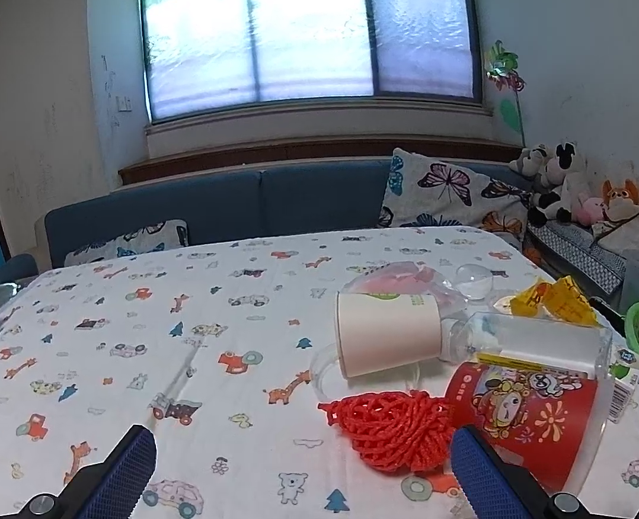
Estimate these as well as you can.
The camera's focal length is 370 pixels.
Input: Given the spot at pixel [369, 438] and the spot at pixel [172, 338], return the one farther from the camera. Answer in a sentence.
Output: Seen from the camera, of the spot at pixel [369, 438] and the spot at pixel [172, 338] the further one is the spot at pixel [172, 338].
Input: distance camera the spot at pixel [275, 401]
Answer in a sentence.
Output: In camera coordinates, the spot at pixel [275, 401] has a depth of 11.4 inches.
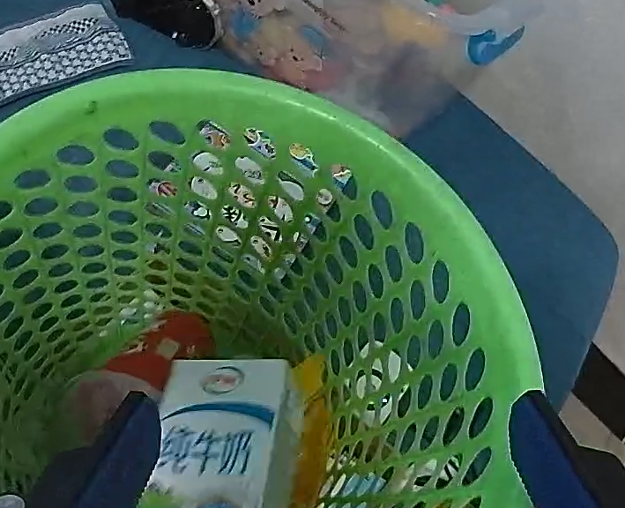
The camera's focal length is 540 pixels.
Input: Given the spot at pixel [16, 122] and the spot at pixel [494, 219], return the one farther from the camera. Answer in a sentence.
Output: Seen from the camera, of the spot at pixel [16, 122] and the spot at pixel [494, 219] the further one is the spot at pixel [494, 219].
Input: distance camera the spot at pixel [333, 347]
Answer in a sentence.
Output: In camera coordinates, the spot at pixel [333, 347] has a depth of 13.6 inches.
